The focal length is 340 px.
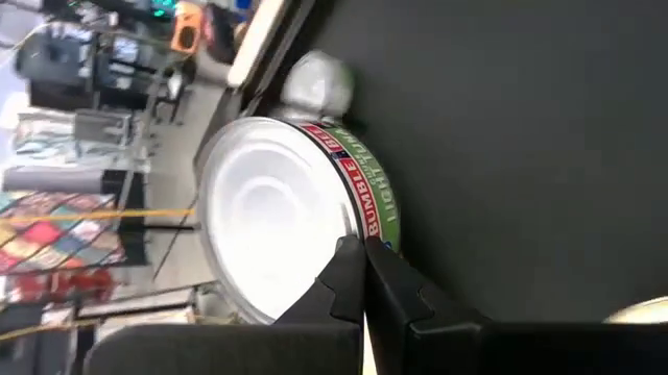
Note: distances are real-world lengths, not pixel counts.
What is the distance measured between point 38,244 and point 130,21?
2.854m

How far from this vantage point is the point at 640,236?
0.538 ft

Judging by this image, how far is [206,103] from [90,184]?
2522mm

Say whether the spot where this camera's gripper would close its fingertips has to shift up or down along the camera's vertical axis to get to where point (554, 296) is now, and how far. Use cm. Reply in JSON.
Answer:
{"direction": "down", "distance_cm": 4.1}

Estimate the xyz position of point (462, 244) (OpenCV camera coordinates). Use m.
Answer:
(0.089, 0.038, 0.238)

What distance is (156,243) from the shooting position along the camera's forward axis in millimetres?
4329

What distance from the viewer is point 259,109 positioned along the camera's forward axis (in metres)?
0.490

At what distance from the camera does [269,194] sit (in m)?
0.135

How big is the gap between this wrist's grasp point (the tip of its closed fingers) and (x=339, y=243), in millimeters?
11

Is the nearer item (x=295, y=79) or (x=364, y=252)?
(x=364, y=252)

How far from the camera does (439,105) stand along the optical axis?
0.855 feet

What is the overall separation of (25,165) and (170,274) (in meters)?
2.471

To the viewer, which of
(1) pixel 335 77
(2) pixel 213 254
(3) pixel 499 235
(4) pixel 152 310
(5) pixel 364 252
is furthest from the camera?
(4) pixel 152 310

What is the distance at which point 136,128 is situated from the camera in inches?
173.47

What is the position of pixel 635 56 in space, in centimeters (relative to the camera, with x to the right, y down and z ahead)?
(15.2, -6.8, 17.0)

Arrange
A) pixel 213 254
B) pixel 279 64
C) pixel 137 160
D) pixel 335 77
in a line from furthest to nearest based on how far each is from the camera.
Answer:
pixel 137 160 > pixel 279 64 > pixel 335 77 > pixel 213 254

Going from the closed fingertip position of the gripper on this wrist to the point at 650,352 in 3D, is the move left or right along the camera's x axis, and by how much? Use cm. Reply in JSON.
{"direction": "right", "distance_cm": 2.2}

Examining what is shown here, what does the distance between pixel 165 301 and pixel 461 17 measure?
3680 millimetres

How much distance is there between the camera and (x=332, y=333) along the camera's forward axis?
35mm

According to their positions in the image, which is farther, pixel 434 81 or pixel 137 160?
pixel 137 160

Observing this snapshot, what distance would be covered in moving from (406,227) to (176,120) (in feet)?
14.442

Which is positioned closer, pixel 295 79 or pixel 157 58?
pixel 295 79

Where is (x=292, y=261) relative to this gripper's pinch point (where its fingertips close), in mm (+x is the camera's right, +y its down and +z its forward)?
(-27, 9, 24)

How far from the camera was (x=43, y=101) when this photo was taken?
380.1cm

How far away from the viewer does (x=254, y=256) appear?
14.6 cm

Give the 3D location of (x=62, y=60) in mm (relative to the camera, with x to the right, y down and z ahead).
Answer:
(-2961, -1403, 3608)

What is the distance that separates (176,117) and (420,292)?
15.048ft
